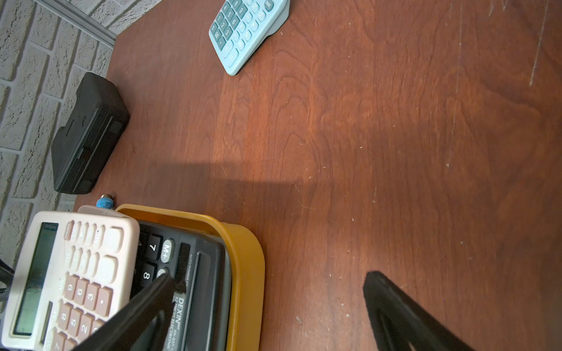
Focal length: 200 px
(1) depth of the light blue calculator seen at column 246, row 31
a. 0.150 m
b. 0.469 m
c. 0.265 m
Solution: c
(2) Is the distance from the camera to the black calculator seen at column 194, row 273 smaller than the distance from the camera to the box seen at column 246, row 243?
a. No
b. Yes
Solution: b
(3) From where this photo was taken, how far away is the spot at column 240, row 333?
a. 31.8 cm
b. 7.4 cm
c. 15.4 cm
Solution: c
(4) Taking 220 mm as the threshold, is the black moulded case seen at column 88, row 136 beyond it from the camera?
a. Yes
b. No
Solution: a
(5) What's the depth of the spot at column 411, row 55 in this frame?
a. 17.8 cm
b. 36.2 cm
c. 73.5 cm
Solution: a
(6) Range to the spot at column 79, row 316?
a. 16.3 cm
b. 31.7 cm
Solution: a
